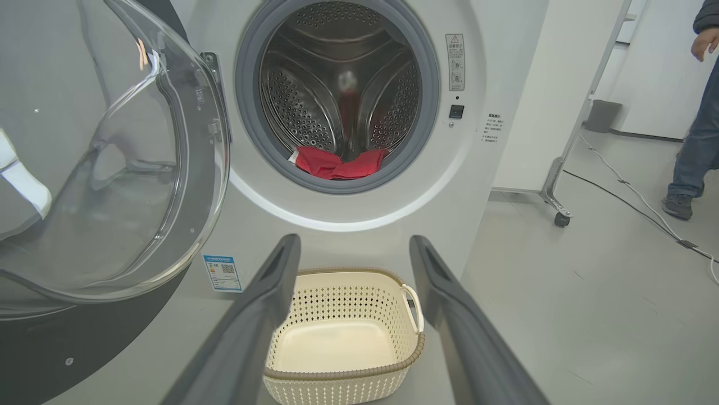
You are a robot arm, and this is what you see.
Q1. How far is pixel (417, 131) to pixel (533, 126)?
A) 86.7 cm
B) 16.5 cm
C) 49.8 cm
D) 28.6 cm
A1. A) 86.7 cm

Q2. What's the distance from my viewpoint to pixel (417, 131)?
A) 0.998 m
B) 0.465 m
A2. B) 0.465 m

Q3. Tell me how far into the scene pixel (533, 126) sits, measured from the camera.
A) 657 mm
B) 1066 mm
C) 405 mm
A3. B) 1066 mm

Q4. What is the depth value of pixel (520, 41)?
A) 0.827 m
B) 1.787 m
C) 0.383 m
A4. C) 0.383 m

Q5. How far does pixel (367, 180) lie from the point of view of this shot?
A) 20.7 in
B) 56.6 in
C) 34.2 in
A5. A) 20.7 in

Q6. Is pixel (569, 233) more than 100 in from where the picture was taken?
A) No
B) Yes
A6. A) No

